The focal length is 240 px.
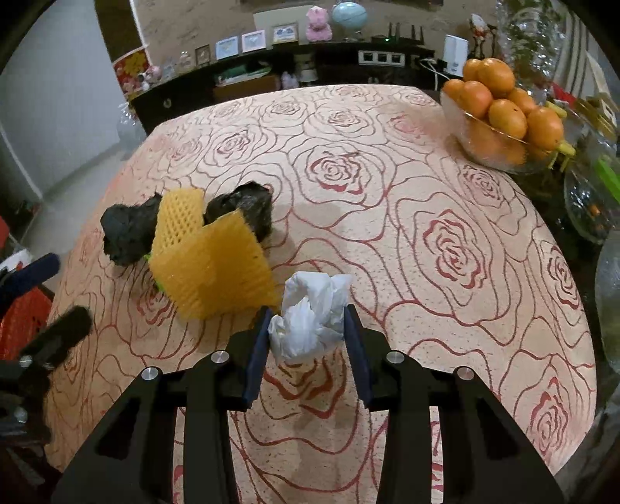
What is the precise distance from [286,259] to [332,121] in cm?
24.8

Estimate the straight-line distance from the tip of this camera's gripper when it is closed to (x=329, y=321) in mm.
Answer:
25

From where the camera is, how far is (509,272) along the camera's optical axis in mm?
152

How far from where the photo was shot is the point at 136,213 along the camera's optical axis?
6.90 inches

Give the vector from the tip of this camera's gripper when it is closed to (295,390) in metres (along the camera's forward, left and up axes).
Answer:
(0.001, 0.009, -0.047)

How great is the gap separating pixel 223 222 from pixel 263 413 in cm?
12.0

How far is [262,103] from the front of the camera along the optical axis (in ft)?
1.326

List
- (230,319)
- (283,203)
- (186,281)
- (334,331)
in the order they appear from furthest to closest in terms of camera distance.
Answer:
(283,203) > (230,319) > (186,281) > (334,331)

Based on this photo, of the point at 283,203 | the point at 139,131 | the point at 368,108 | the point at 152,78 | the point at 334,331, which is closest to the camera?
the point at 334,331

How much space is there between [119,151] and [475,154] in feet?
8.033

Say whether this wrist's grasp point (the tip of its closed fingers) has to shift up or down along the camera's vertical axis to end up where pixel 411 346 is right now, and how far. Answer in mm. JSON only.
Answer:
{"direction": "down", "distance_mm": 23}

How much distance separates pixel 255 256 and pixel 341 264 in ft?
0.222

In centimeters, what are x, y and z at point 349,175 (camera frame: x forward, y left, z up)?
(23.7, -4.3, 8.3)

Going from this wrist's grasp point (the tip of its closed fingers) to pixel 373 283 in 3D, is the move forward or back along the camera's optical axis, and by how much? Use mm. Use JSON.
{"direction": "forward", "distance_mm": 36}

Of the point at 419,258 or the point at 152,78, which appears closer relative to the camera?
the point at 419,258

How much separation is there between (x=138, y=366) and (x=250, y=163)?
0.818 feet

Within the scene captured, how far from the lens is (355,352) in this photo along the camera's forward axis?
9.1 centimetres

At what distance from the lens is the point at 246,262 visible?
0.461 ft

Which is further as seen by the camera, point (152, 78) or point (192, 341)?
point (152, 78)

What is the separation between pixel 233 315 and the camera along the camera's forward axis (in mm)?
163

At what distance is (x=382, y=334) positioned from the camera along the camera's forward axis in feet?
0.309

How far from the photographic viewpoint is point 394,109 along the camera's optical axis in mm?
336

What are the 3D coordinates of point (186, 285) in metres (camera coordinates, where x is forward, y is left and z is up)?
(0.136, 0.076, -0.019)

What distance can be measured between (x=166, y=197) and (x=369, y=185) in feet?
0.636

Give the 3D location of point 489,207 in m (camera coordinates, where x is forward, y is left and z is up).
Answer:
(0.195, -0.190, 0.050)

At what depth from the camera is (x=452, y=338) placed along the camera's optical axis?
134mm

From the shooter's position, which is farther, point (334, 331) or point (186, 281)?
point (186, 281)
